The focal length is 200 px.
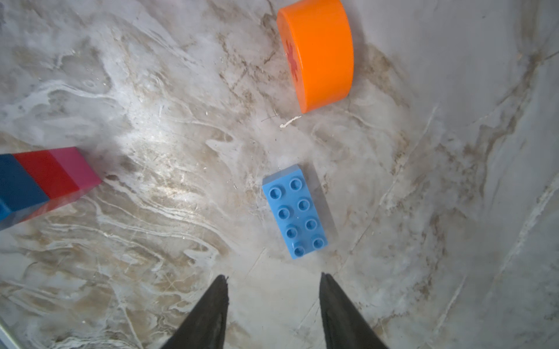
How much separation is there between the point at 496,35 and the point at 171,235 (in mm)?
297

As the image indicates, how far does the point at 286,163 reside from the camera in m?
0.163

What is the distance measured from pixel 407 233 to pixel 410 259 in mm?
27

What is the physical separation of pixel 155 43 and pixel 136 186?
102 millimetres

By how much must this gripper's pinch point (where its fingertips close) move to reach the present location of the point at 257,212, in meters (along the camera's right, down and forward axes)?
(-0.016, -0.018, 0.075)

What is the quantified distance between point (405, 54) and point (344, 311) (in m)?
0.168

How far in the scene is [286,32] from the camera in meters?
0.121

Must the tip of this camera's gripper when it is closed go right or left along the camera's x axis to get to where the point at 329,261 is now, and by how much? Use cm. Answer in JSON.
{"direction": "right", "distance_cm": 5.0}

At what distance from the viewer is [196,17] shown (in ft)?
0.451

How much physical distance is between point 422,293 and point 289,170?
0.596 feet

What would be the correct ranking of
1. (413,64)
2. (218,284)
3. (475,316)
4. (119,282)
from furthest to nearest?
(475,316), (119,282), (413,64), (218,284)

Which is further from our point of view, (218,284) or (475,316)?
(475,316)

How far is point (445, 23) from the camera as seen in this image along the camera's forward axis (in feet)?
0.475

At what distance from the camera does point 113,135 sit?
152 mm

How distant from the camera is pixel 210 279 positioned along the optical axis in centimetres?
18.2

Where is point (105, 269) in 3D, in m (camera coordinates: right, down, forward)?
(-0.152, 0.081, 0.176)

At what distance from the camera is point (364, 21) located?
14.2 centimetres

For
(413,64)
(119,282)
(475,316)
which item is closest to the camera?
(413,64)

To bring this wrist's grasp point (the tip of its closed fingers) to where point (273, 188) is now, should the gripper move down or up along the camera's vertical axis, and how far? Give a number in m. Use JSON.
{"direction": "up", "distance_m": 0.040}

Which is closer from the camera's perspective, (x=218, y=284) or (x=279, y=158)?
(x=218, y=284)

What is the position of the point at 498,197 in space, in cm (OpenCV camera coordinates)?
(20.1, 2.1, 17.7)

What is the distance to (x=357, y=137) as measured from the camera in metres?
0.160

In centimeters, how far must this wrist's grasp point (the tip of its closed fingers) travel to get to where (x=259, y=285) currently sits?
10.4

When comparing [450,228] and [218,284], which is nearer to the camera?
[218,284]

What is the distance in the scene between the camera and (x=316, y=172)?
6.50 inches

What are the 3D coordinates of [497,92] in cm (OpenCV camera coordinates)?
(17.8, -6.0, 15.7)

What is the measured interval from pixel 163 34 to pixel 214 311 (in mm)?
164
